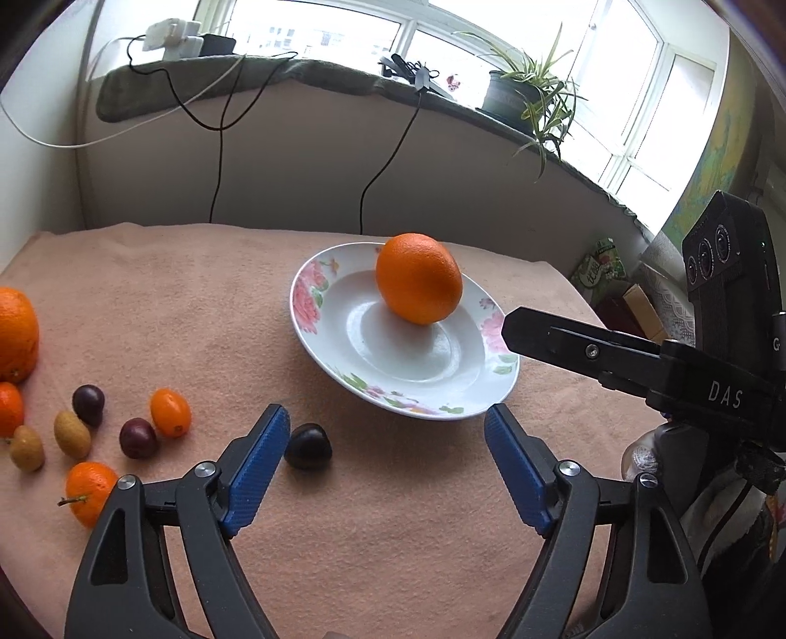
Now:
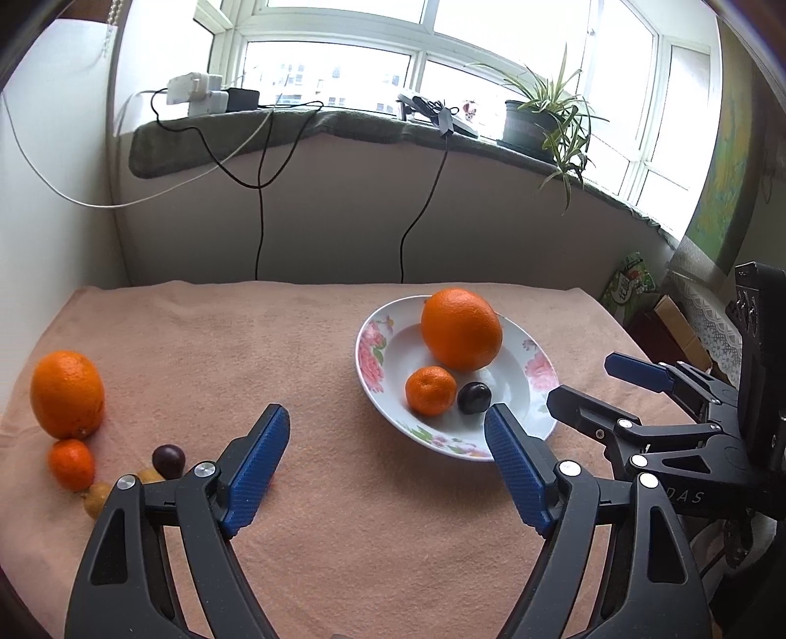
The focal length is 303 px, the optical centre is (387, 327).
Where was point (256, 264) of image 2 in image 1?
[212, 207]
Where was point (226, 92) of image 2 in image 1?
[202, 38]
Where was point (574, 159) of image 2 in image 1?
[553, 129]
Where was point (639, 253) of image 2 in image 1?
[612, 240]
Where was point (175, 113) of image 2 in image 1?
[148, 58]
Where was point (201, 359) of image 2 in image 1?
[136, 298]
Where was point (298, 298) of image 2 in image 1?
[244, 240]
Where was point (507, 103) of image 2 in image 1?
[491, 74]
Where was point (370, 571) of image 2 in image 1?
[289, 541]
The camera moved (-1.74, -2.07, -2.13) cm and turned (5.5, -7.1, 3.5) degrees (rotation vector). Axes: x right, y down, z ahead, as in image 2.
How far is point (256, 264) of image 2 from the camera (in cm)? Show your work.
Same point in image 1: (212, 207)
Lens distortion: too large to triangulate
Depth by eye ≈ 43.6 cm
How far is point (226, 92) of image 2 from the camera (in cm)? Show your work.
Same point in image 1: (202, 38)
Lens distortion: too large to triangulate
Depth by eye ≈ 29.9 cm
